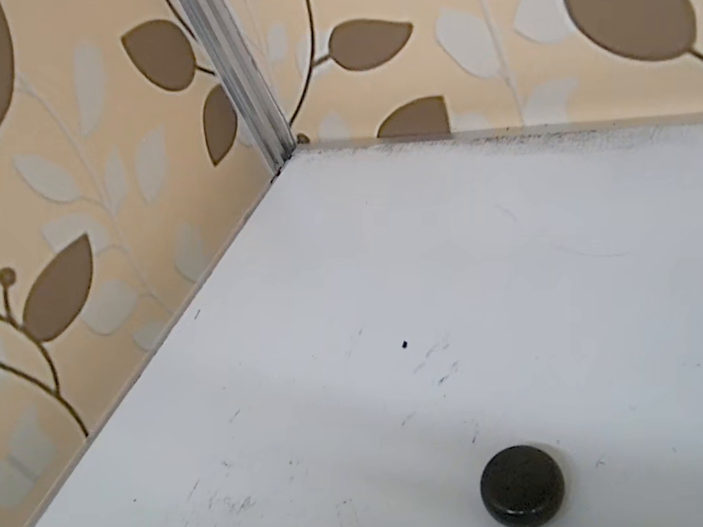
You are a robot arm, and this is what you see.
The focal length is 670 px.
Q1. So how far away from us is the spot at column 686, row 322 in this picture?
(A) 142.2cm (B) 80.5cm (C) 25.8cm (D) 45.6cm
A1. (D)

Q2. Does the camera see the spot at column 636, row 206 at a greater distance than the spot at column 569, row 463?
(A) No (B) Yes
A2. (B)

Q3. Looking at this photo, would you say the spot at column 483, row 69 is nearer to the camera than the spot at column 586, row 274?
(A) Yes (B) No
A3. (B)

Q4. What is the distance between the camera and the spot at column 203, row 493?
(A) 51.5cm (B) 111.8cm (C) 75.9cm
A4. (A)

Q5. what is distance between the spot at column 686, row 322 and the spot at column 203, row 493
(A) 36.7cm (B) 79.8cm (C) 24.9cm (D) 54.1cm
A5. (A)

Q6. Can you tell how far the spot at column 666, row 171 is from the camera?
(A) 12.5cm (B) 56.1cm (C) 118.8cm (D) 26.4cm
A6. (B)

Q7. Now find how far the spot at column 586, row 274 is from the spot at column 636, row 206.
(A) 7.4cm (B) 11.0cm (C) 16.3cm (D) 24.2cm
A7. (A)

